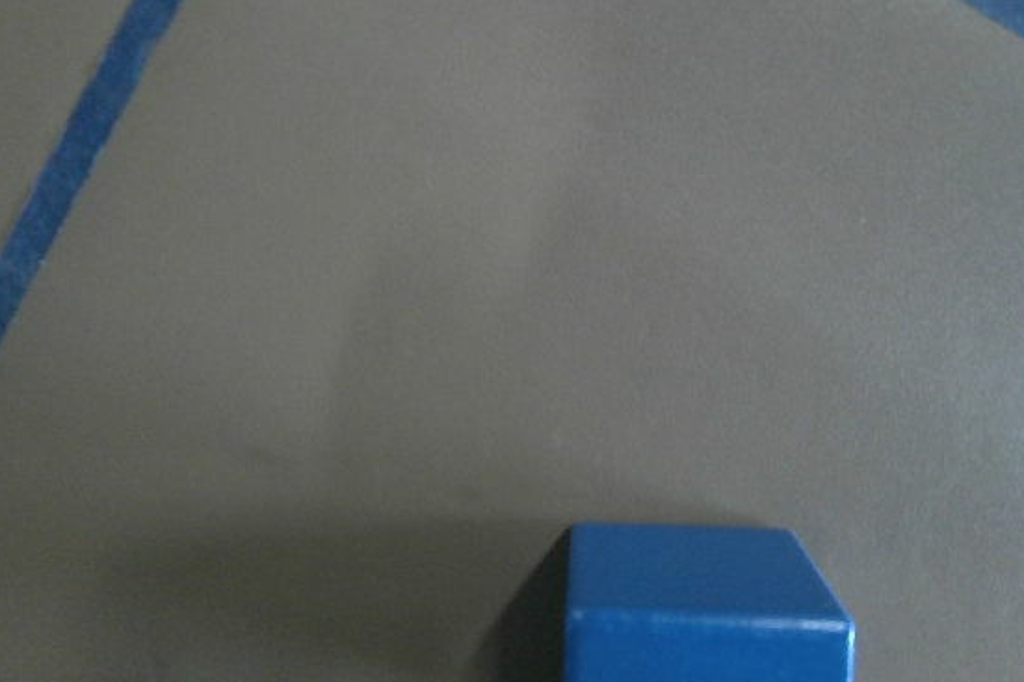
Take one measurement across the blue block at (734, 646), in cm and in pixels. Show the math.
Real size ≈ 4.9 cm
Opposite edges: (565, 646), (852, 646)
Size in the image = 852 − 565 = 287 px
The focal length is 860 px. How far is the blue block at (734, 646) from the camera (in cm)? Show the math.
Distance from the camera = focal length × real size ÷ size in the image = 860 × 4.9 ÷ 287 = 14.7 cm
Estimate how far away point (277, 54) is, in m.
0.188
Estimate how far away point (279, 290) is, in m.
0.193
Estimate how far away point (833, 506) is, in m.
0.194
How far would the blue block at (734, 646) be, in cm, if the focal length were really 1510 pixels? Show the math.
Distance from the camera = focal length × real size ÷ size in the image = 1510 × 4.9 ÷ 287 = 25.8 cm
